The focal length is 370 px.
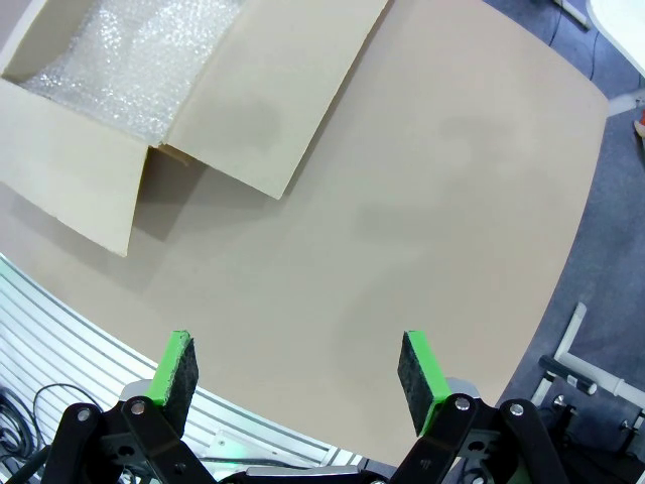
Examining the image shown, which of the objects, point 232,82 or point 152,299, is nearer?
point 232,82

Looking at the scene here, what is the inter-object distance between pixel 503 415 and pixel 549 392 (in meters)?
1.596

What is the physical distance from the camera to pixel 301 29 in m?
0.306

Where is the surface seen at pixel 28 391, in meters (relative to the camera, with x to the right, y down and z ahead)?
(-0.577, 0.279, 0.508)

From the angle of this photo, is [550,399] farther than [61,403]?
Yes

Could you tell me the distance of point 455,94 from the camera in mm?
381

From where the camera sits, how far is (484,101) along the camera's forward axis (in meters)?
0.383

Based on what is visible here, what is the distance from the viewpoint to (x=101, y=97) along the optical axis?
1.160 feet

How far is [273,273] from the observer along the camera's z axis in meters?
0.381

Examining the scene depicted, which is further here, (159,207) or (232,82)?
(159,207)

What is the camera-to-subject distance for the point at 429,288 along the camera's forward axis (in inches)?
15.28

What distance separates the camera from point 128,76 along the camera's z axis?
35.5cm

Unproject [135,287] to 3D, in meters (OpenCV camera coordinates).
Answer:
(-0.213, 0.044, 0.376)

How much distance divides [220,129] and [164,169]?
11.4cm

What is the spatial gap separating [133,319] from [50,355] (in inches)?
12.63

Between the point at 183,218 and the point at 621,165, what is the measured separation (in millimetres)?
1785

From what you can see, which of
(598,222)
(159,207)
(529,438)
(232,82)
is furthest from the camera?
(598,222)

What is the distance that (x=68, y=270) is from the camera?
372mm

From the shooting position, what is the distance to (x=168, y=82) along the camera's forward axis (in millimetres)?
357

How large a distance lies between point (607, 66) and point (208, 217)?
2.010 m

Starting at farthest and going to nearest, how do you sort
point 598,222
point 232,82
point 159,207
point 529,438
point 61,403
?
point 598,222, point 61,403, point 159,207, point 232,82, point 529,438

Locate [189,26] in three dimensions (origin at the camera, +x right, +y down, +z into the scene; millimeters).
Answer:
(-158, -264, 358)

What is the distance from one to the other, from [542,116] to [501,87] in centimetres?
6.8
